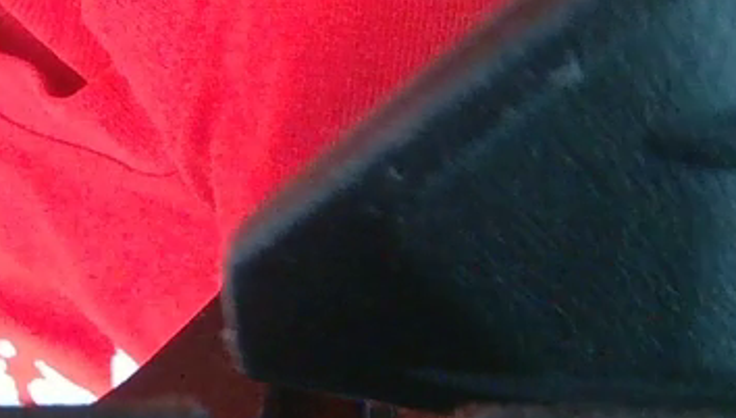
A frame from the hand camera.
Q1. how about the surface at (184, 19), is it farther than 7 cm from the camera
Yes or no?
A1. Yes.

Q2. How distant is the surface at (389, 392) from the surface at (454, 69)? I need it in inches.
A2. 1 in.

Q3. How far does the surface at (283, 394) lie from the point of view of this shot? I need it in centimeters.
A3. 8 cm.

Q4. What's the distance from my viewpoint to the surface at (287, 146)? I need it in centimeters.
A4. 11 cm.

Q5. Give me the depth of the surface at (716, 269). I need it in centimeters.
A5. 6 cm.

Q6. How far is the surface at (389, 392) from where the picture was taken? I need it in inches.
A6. 3 in.

